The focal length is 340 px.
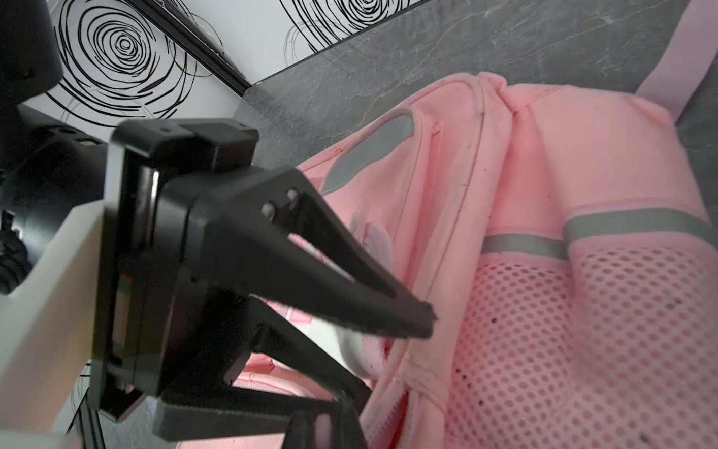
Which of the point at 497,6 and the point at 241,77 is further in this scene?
the point at 241,77

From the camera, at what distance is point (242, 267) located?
0.090 meters

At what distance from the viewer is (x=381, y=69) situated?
44.5 cm

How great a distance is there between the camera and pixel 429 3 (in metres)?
0.437

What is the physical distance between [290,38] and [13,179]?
643 millimetres

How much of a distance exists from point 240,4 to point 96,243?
696 mm

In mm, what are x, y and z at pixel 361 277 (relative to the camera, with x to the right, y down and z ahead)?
(0, 18, 125)

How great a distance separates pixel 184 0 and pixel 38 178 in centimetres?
77.1

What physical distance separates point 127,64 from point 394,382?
837 millimetres

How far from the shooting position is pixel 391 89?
412 millimetres

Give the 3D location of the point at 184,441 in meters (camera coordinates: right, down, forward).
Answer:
(-0.059, 0.069, 0.107)

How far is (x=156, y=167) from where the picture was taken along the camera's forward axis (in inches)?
3.44

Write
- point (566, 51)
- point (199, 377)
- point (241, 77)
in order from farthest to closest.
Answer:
point (241, 77) > point (566, 51) > point (199, 377)

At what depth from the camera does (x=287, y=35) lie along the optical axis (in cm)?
66.0

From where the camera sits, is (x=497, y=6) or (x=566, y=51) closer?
(x=566, y=51)

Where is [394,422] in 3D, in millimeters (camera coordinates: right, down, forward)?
(12, 66, 122)

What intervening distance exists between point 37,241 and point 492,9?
405 millimetres

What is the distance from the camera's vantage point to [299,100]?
0.566 meters

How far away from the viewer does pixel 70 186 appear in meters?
0.106

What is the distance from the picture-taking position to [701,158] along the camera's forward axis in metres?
0.201

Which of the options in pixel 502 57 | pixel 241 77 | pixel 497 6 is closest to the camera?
pixel 502 57

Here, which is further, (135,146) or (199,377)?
(199,377)

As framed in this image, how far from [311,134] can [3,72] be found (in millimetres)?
406
